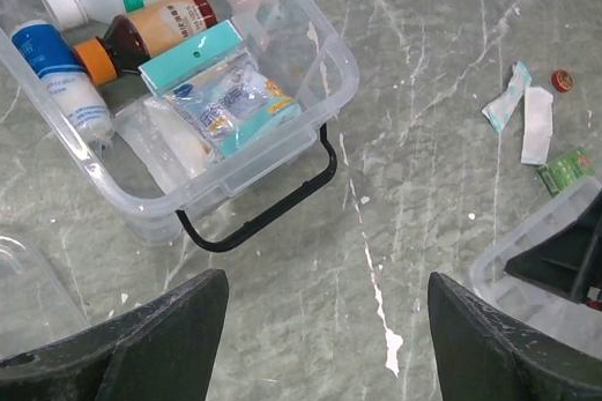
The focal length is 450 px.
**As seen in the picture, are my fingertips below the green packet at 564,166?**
Yes.

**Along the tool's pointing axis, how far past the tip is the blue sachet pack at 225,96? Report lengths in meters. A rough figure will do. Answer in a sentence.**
Counting only the direction the gripper points, the blue sachet pack at 225,96 is ahead of the jaw tips by 0.20m.

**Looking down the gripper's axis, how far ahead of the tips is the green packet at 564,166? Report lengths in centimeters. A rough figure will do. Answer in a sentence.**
The along-axis distance from the fingertips to the green packet at 564,166 works out to 29cm.

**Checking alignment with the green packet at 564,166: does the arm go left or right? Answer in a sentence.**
Aligning the TCP with the green packet at 564,166 requires a shift to the right.

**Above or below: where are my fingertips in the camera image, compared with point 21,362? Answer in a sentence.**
The fingertips appear above point 21,362 in the camera image.

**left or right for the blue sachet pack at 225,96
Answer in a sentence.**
Relative to the gripper, the blue sachet pack at 225,96 is on the left.

